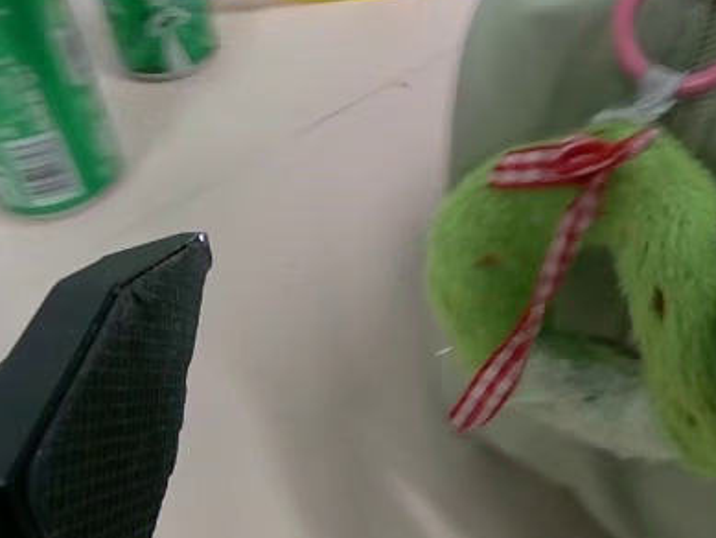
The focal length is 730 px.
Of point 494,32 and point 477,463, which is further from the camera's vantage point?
point 477,463

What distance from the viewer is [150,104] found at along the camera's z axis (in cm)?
37.7

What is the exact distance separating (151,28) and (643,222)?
12.97 inches

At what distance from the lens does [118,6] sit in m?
0.353

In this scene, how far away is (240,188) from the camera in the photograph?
319mm

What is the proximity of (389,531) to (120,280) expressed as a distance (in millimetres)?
149

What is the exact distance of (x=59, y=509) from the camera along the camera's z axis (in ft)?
0.208

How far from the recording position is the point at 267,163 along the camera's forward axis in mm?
331

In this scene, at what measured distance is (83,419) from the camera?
6.7cm

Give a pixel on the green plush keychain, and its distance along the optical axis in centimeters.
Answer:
(691, 304), 8.8 centimeters

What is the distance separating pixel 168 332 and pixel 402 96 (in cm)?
29.3

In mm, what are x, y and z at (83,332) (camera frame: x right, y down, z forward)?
(-26, 6, 71)

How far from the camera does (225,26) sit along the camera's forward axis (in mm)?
435

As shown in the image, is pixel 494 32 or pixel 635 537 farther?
pixel 635 537

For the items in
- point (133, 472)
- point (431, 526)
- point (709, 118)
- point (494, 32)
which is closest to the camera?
point (133, 472)

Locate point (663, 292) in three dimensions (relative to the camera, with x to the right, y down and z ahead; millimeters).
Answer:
(38, 3, 89)

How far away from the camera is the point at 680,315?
8.8 centimetres

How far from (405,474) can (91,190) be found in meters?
0.179

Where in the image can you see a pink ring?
(689, 26)
